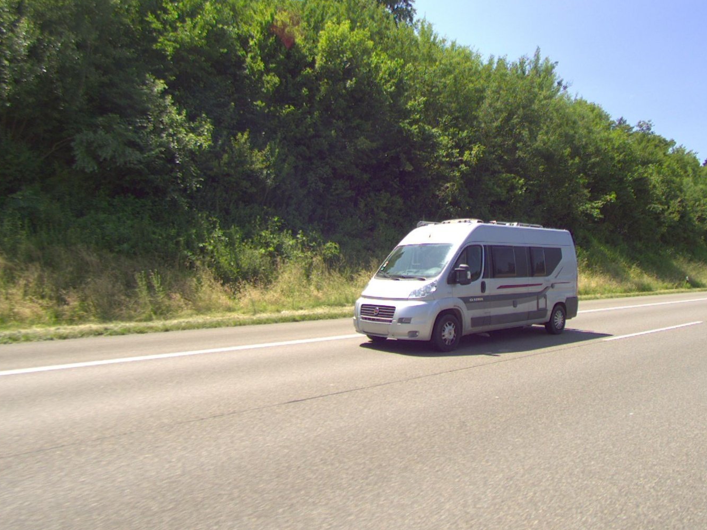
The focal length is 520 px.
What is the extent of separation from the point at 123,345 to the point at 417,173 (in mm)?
21594

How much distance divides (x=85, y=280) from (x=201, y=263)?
12.5ft

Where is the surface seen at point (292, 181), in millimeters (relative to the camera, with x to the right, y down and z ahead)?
(-2839, -3702, 24209)

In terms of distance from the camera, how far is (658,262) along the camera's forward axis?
147 ft

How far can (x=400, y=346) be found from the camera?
387 inches

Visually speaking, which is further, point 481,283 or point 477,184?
point 477,184

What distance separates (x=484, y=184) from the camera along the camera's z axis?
108 feet

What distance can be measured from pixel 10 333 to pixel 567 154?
39276 mm

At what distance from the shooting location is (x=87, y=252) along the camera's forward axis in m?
15.8

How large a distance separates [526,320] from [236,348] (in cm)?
614

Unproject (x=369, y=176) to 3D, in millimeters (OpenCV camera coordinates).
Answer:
(970, -5295, 32690)

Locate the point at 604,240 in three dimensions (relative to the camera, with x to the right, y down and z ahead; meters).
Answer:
(21.80, -2.05, 45.28)

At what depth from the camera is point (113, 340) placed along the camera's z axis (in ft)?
34.7

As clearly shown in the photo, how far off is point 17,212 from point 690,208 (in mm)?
62562

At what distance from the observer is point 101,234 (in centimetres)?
1652

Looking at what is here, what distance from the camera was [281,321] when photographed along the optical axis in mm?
14334

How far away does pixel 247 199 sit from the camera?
23.8 meters

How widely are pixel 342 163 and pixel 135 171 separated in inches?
413

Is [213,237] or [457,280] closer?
[457,280]

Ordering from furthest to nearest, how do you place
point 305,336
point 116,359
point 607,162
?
point 607,162
point 305,336
point 116,359

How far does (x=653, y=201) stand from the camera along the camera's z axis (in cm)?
4956

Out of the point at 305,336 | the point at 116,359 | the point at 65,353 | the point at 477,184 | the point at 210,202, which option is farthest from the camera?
the point at 477,184

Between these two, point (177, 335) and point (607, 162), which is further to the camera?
point (607, 162)
